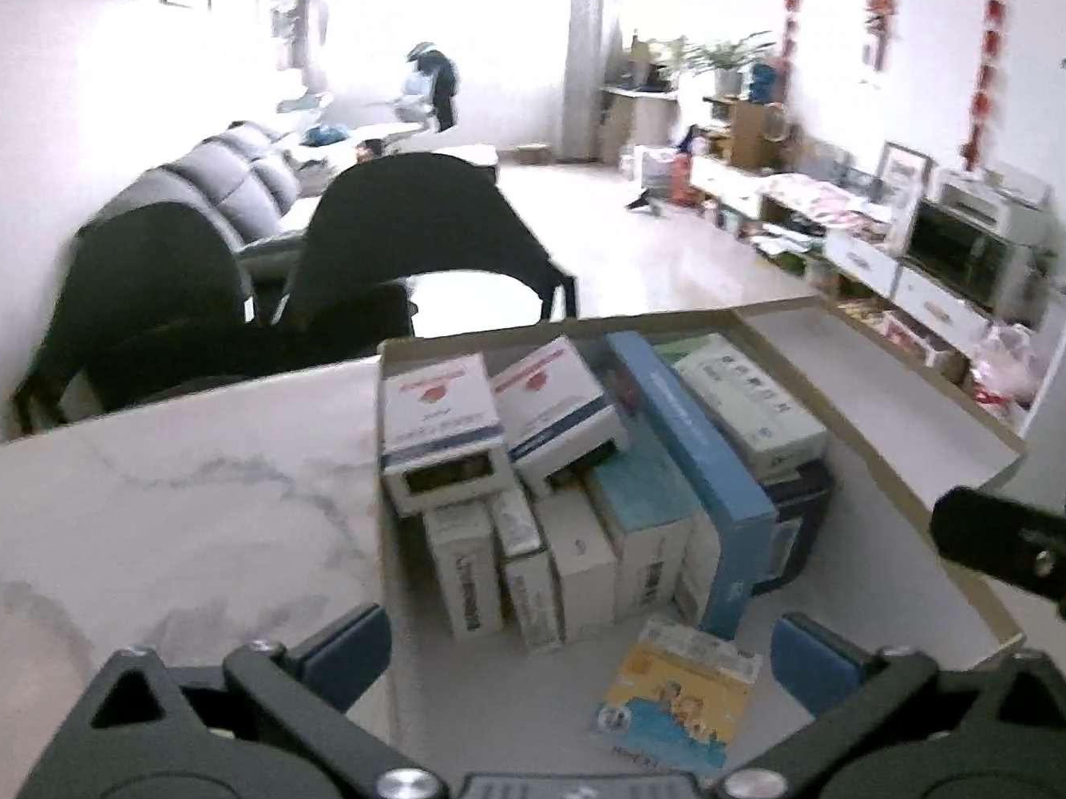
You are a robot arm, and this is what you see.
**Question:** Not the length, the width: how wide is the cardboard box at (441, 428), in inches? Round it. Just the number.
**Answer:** 2

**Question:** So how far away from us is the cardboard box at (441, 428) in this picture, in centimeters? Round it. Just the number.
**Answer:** 26

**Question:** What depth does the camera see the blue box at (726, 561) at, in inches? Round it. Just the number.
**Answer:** 10

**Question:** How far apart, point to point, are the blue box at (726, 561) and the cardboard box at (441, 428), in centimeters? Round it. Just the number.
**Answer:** 14

